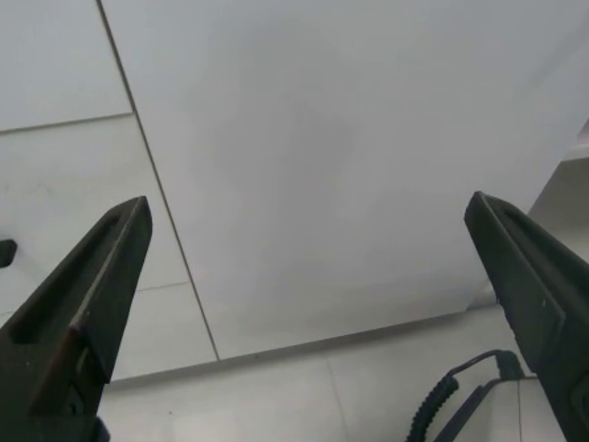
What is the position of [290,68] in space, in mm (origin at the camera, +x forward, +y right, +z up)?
(292, -4, 102)

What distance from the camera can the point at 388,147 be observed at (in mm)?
374

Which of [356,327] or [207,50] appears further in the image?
[356,327]

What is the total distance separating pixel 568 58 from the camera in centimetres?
35.0

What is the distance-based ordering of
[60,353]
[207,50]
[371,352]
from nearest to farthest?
1. [60,353]
2. [207,50]
3. [371,352]

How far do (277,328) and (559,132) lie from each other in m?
0.403

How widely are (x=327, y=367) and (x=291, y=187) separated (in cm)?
44.3

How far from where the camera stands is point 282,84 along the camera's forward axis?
0.984ft

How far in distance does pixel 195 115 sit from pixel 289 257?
0.684ft

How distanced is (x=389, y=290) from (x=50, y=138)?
44.8 centimetres

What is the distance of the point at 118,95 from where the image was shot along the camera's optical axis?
27.5 centimetres

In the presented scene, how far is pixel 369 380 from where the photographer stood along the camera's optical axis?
0.713 metres

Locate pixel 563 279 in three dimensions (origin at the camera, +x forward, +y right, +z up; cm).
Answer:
(9.7, 5.9, -1.3)

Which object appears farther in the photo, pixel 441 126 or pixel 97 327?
pixel 441 126

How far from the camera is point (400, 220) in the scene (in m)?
0.465

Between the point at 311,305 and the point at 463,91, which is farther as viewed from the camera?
the point at 311,305

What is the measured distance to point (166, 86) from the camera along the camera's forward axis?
0.278 m

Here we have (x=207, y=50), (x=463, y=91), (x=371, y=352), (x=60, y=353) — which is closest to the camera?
(x=60, y=353)

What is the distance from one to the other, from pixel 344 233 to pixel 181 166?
0.195 m

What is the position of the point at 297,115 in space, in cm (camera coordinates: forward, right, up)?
(32.4, 0.1, 7.8)

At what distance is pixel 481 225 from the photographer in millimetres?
126

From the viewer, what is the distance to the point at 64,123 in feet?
0.921

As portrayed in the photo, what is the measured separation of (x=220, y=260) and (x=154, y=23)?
0.246 metres
